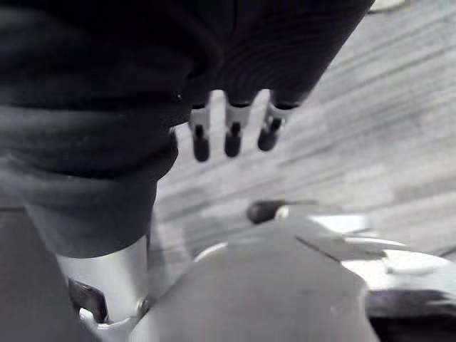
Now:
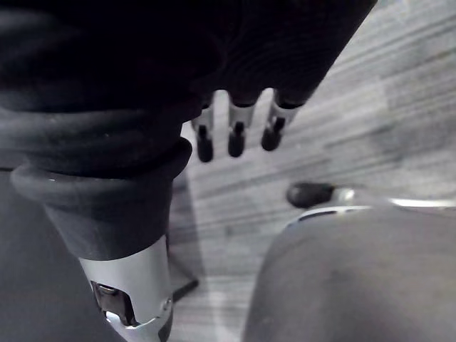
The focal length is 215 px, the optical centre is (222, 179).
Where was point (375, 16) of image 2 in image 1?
hidden
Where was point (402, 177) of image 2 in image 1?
[346, 190]
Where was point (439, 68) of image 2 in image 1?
[368, 92]
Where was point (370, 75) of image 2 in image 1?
[311, 100]
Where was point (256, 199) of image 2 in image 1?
[219, 219]
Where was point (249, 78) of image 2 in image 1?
on the gripper
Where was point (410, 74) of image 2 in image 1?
[344, 99]
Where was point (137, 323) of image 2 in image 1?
on the gripper
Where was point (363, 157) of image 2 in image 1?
[311, 174]
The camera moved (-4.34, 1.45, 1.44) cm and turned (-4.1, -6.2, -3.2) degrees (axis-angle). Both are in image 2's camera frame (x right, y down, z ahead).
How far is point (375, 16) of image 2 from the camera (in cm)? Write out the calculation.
In image 1: hidden, so can't triangulate
Depth by eye ~ 47.2 cm
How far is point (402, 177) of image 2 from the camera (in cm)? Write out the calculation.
In image 1: (346, 190)
Lens distortion: small
With the camera's turn undone = (346, 190) rotated by (4.1, 6.2, 3.2) degrees = (378, 183)
Disparity in x = 378 - 402 = -24 px
Pixels from centre = 378 - 222 = 156 px
Depth = (focal length * move right - pixels from centre * move ahead) / disparity = (215 * (-4.34) - 156 * 1.44) / (-24) = (-933.1 - 224.64) / (-24) = -1157.74 / (-24) = 48.2 cm
